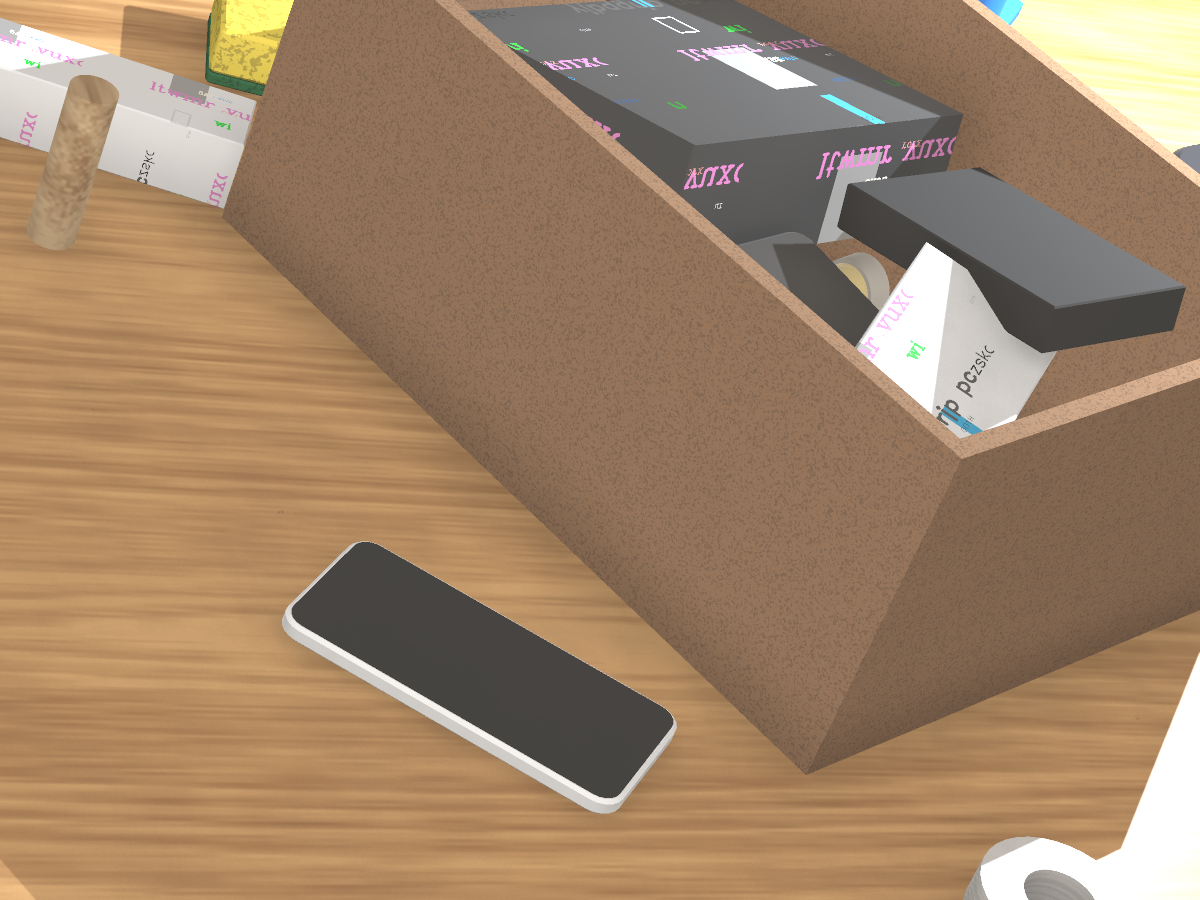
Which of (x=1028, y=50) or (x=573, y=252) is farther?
(x=1028, y=50)

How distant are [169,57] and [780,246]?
1.131ft

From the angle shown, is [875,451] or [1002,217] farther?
[1002,217]

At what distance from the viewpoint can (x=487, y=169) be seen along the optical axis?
61.42 inches

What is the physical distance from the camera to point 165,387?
5.150ft

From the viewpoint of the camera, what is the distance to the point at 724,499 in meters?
1.504

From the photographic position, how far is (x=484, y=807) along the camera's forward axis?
1.422 meters

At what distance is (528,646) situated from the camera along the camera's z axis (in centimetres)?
149.7

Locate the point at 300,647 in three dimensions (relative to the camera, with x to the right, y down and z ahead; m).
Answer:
(-0.120, 0.079, 1.461)

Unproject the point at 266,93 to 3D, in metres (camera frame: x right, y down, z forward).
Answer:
(-0.151, -0.161, 1.649)

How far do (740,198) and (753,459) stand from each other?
6.81 inches

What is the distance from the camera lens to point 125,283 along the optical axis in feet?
5.319

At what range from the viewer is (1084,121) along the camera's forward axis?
1.697 m

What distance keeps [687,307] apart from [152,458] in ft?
0.767

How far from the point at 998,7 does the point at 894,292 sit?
51.6 cm

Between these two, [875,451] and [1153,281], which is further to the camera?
[1153,281]

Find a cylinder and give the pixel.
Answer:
(72,162)

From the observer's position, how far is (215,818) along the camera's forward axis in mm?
1366
